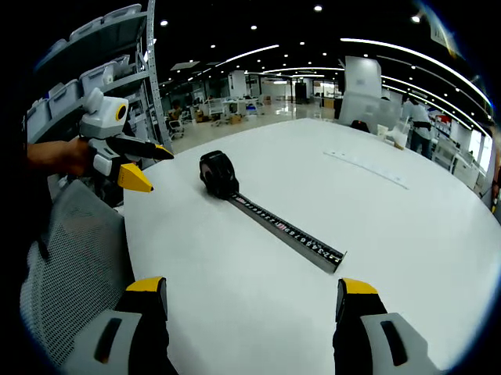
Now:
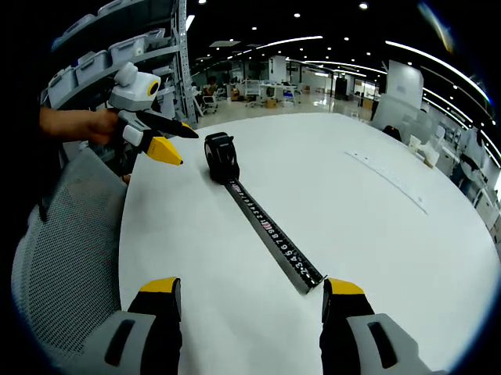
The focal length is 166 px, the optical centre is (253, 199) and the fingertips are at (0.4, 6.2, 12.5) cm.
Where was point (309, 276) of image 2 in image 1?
[332, 257]
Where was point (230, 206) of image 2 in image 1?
[240, 218]
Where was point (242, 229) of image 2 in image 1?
[258, 235]
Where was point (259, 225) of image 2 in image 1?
[274, 228]
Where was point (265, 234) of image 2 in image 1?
[283, 234]
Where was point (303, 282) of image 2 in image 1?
[328, 263]
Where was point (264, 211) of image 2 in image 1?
[274, 214]
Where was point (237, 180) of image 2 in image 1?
[238, 193]
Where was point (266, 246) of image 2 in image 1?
[286, 244]
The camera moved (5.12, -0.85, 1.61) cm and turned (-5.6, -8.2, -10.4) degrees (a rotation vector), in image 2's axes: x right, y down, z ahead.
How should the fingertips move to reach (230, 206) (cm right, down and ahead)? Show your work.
Same point in image 1: (240, 218)
Lens distortion: small
Without the rotation = (240, 218) rotated by (5.6, 8.2, 10.4) degrees = (262, 201)
Shift in x = 262 - 230 = 32 px
Pixels from centre = 262 - 253 = 9 px
Depth = (focal length * move right - pixels from centre * move ahead) / shift = (166 * 5.12 - 9 * 1.61) / 32 = (849.92 - 14.49) / 32 = 835.43 / 32 = 26.1 cm
Right of the camera = (x - centre x) * depth / focal length = (230 - 253) * 26.1 / 166 = -3.6 cm
Down from the camera = (y - centre y) * depth / focal length = (206 - 199) * 26.1 / 166 = 1.1 cm
From the fingertips = (right, down, depth) - fingertips = (-3.6, 1.1, 26.1) - (0.4, 6.2, 12.5) = (-4.0, -5.1, 13.6) cm
Would the fingertips close on that exact spot? no
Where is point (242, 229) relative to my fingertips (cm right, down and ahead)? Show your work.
Same point in image 1: (258, 235)
Lens distortion: small
Without the rotation = (258, 235) rotated by (5.6, 8.2, 10.4) degrees = (277, 221)
Shift in x = 277 - 242 = 35 px
Pixels from centre = 277 - 253 = 24 px
Depth = (focal length * move right - pixels from centre * move ahead) / shift = (166 * 5.12 - 24 * 1.61) / 35 = (849.92 - 38.64) / 35 = 811.28 / 35 = 23.2 cm
Right of the camera = (x - centre x) * depth / focal length = (242 - 253) * 23.2 / 166 = -1.5 cm
Down from the camera = (y - centre y) * depth / focal length = (229 - 199) * 23.2 / 166 = 4.2 cm
From the fingertips = (right, down, depth) - fingertips = (-1.5, 4.2, 23.2) - (0.4, 6.2, 12.5) = (-1.9, -2.0, 10.7) cm
Would the fingertips close on that exact spot? no
